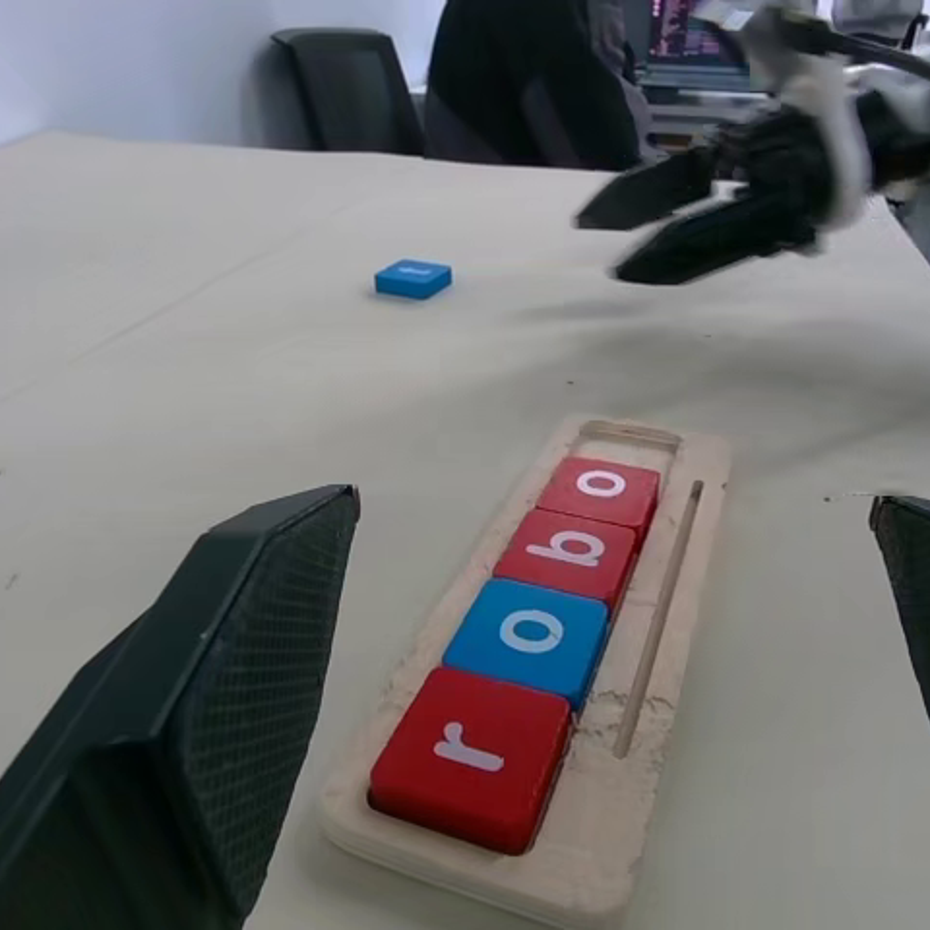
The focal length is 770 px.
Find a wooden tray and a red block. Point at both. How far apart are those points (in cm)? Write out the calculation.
Wooden tray: at (574, 880), depth ≈ 11.8 cm
Red block: at (467, 766), depth ≈ 12.8 cm
Difference across the image ≈ 2.3 cm
Depth difference = 12.8 - 11.8 = 1.0 cm
Total distance = √(difference across the image² + depth difference²) = √(2.3² + 1.0²) = 2.5 cm
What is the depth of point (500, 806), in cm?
12.2
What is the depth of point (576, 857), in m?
0.122
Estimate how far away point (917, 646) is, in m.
0.091
